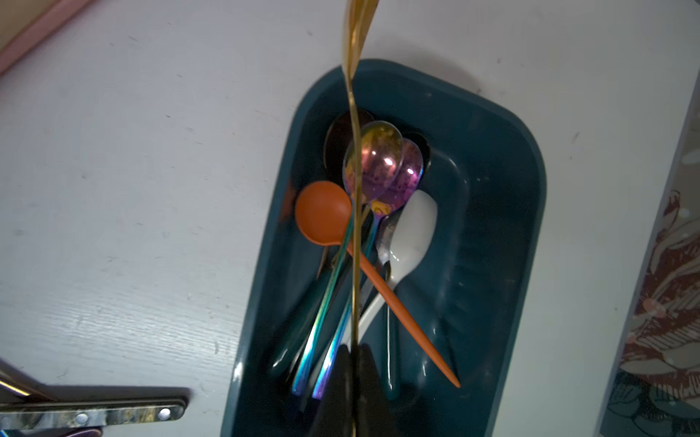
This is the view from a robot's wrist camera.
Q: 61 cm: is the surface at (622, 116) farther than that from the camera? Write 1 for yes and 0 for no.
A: 0
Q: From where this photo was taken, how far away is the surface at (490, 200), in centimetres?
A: Close to 19.5 cm.
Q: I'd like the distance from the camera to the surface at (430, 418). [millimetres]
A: Around 189 mm.
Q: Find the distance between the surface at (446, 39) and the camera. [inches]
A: 8.2 in, roughly.
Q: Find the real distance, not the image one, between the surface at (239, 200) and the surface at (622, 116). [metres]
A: 0.388 m
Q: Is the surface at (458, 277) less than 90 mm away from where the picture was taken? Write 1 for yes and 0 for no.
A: 0
